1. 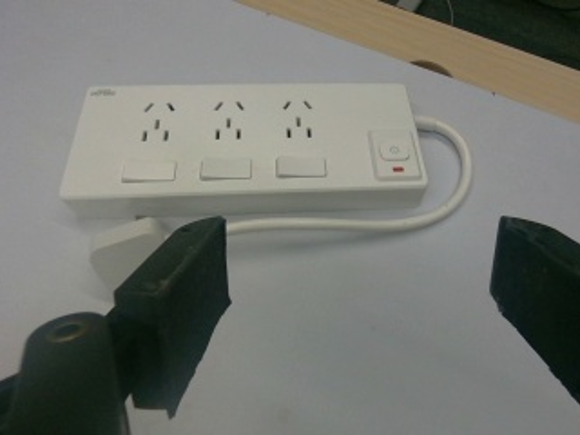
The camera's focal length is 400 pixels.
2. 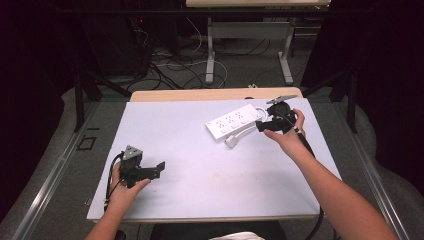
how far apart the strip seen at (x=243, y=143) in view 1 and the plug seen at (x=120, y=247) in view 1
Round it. roughly 9 centimeters
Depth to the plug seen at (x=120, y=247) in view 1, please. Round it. Depth: 20 centimeters.
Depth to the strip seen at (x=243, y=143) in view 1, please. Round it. Its depth is about 25 centimeters.
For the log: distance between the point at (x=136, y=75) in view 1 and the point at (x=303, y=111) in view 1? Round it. Somewhere around 14 centimeters.
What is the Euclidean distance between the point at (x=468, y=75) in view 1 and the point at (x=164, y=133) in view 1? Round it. Best guess: 27 centimeters.
